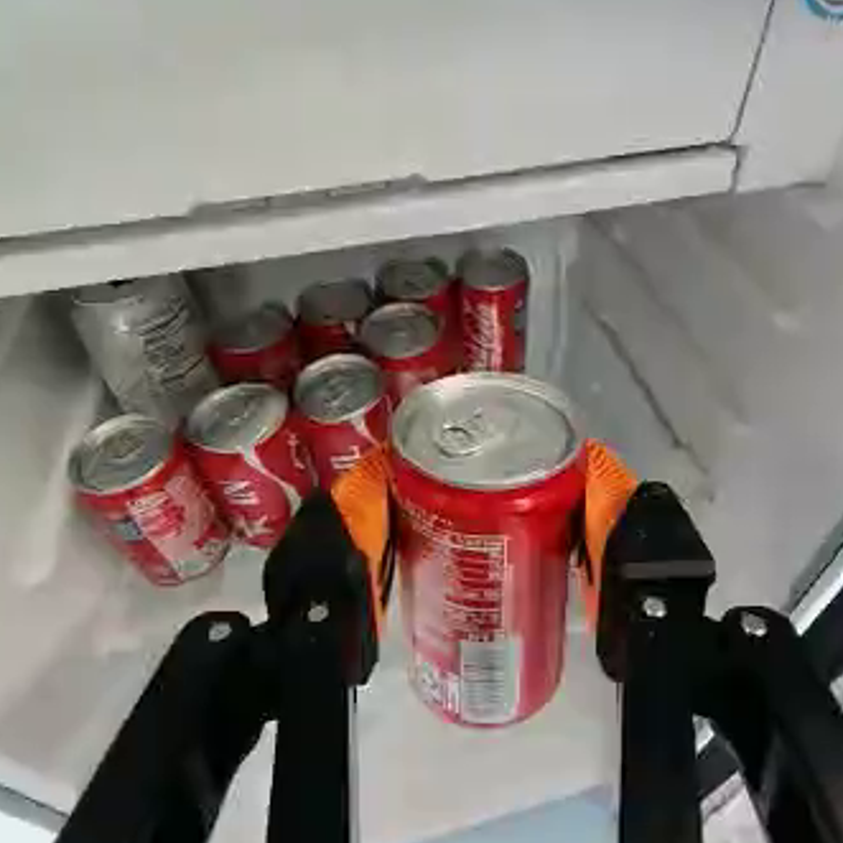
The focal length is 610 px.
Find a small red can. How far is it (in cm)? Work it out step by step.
Location: (245, 439)
Edge pixels: (209, 486), (302, 439)
Span in pixels = sqrt((302 - 209)^2 + (486 - 439)^2) = 104 px
True span ≈ 5.6 cm
Distance from the camera = focal length * true span / span in pixels = 610 * 5.6 / 104 = 32.8 cm
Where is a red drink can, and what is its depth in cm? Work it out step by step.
Location: (495, 278)
Edge pixels: (459, 309), (525, 309)
Span in pixels = 525 - 459 = 66 px
True span ≈ 4.8 cm
Distance from the camera = focal length * true span / span in pixels = 610 * 4.8 / 66 = 44.4 cm
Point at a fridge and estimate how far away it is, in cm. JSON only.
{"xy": [839, 57], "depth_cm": 22.5}
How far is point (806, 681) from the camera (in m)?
0.111
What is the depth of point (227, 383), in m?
0.393
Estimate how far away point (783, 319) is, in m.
0.308
